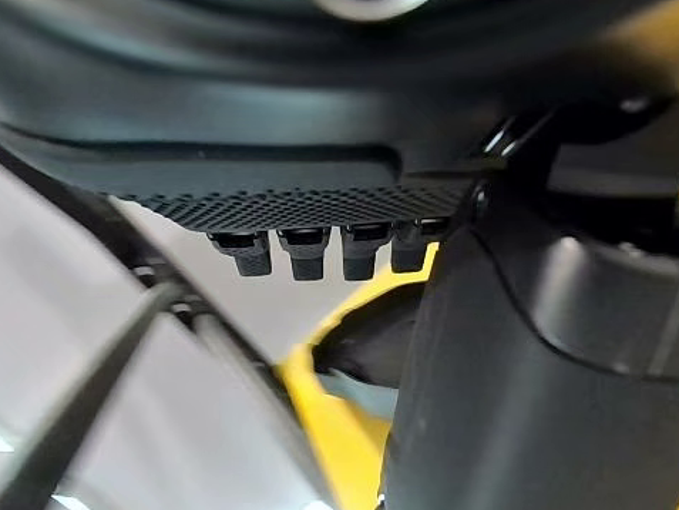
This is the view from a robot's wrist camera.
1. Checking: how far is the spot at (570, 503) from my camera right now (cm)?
~6.7 cm.
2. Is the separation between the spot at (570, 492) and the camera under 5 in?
Yes.
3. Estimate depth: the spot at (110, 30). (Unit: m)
~0.047 m.
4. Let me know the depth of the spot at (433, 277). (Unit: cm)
~7.8 cm.
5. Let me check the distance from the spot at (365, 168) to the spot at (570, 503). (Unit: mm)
~61 mm.
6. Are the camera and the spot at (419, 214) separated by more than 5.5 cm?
Yes.
